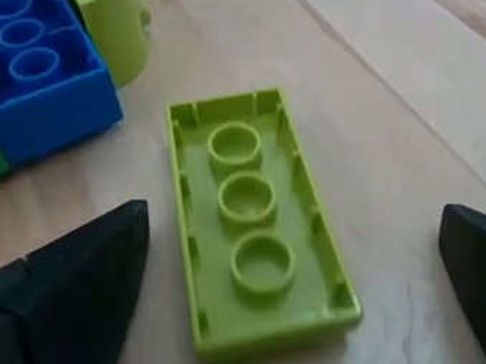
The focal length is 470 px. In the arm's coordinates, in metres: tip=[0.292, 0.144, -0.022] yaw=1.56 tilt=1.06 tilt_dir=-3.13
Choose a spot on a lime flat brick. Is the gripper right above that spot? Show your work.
Lime flat brick: at (258, 222)
Where the gripper would land: (297, 221)
Offset right in the picture ≈ -0.009 m
Offset up in the picture ≈ -0.003 m
Picture right, in the arm's axes = (cos(yaw), sin(yaw)) = (cos(1.56), sin(1.56)) = (0.011, 1.000)
Picture up, in the arm's axes = (-sin(yaw), cos(yaw)) = (-1.000, 0.011)
Move = offset right · picture right + offset up · picture up = -0.009 · (0.011, 1.000) + (-0.003) · (-1.000, 0.011) = (0.003, -0.009) m
Goal = tip + move = (0.292, 0.144) + (0.003, -0.009) = (0.295, 0.135) m
Distance to move = √(0.003² + (-0.009)²) = 0.009 m
Lined up (within 0.02 m)? 0.009 < 0.02, so yes
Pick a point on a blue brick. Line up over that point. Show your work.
Blue brick: at (29, 58)
Where the gripper would land: (297, 221)
Offset right in the picture ≈ -0.065 m
Offset up in the picture ≈ 0.034 m
Picture right, in the arm's axes = (cos(yaw), sin(yaw)) = (cos(1.56), sin(1.56)) = (0.011, 1.000)
Picture up, in the arm's axes = (-sin(yaw), cos(yaw)) = (-1.000, 0.011)
Move = offset right · picture right + offset up · picture up = -0.065 · (0.011, 1.000) + 0.034 · (-1.000, 0.011) = (-0.035, -0.065) m
Goal = tip + move = (0.292, 0.144) + (-0.035, -0.065) = (0.257, 0.079) m
Distance to move = √((-0.035)² + (-0.065)²) = 0.074 m
Lined up already (within 0.02 m)? 0.074 ≥ 0.02, so no
